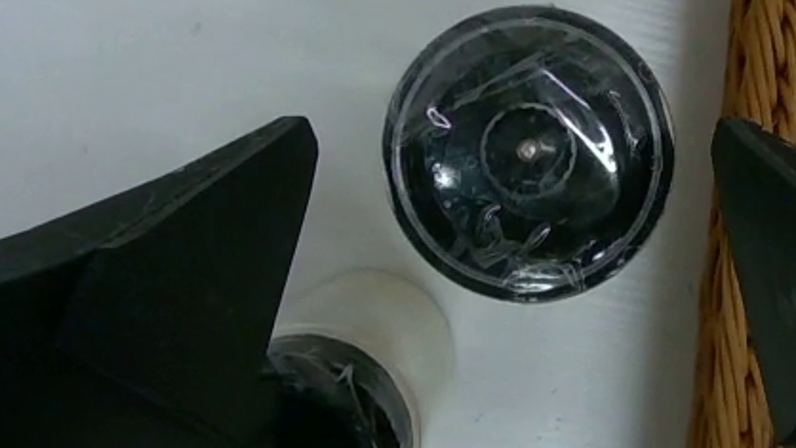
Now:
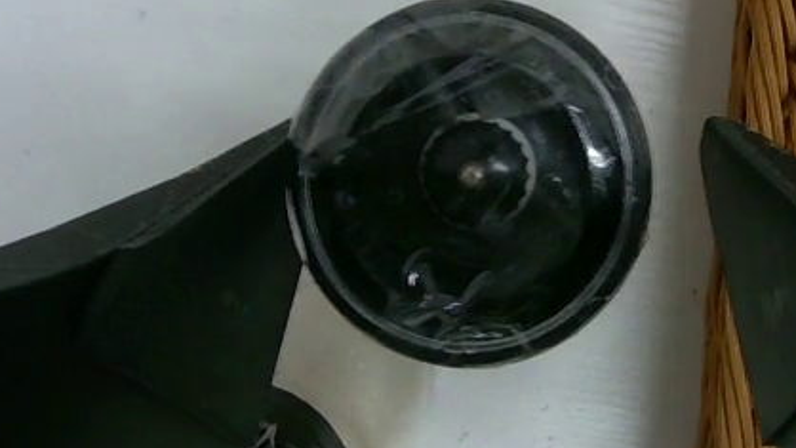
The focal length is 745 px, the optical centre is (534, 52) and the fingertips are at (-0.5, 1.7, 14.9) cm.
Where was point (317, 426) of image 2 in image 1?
[378, 372]
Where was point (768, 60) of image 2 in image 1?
[760, 75]
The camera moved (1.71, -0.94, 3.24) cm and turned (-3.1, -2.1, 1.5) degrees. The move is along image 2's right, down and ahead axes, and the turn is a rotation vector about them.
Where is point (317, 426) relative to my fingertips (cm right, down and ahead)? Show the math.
Same point in image 1: (378, 372)
Lens distortion: small
Without the rotation = (378, 372) rotated by (3.1, 2.1, -1.5) degrees = (417, 327)
Shift in x = 417 - 317 = 100 px
Pixels from centre = 417 - 534 = -117 px
Depth = (focal length * move right - pixels from centre * move ahead) / shift = (745 * 1.71 - (-117) * 3.24) / 100 = (1273.95 - (-379.08)) / 100 = 1653.03 / 100 = 16.5 cm
Right of the camera = (x - centre x) * depth / focal length = (317 - 534) * 16.5 / 745 = -4.8 cm
Down from the camera = (y - centre y) * depth / focal length = (426 - 52) * 16.5 / 745 = 8.3 cm
Offset = (right, down, depth) - fingertips = (-4.8, 8.3, 16.5) - (-0.5, 1.7, 14.9) = (-4.3, 6.6, 1.6) cm
Is that point where the fingertips would close? no
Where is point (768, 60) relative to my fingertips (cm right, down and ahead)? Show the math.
Same point in image 1: (760, 75)
Lens distortion: small
Without the rotation = (760, 75) rotated by (3.1, 2.1, -1.5) degrees = (790, 28)
Shift in y = 28 - 60 = -32 px
Pixels from centre = 28 - 52 = -24 px
Depth = (focal length * move down - pixels from centre * move ahead) / shift = (745 * (-0.94) - (-24) * 3.24) / (-32) = (-700.3 - (-77.76)) / (-32) = -622.54 / (-32) = 19.5 cm
Right of the camera = (x - centre x) * depth / focal length = (768 - 534) * 19.5 / 745 = 6.1 cm
Down from the camera = (y - centre y) * depth / focal length = (60 - 52) * 19.5 / 745 = 0.2 cm
Offset = (right, down, depth) - fingertips = (6.1, 0.2, 19.5) - (-0.5, 1.7, 14.9) = (6.6, -1.5, 4.6) cm
Is that point where the fingertips would close? no
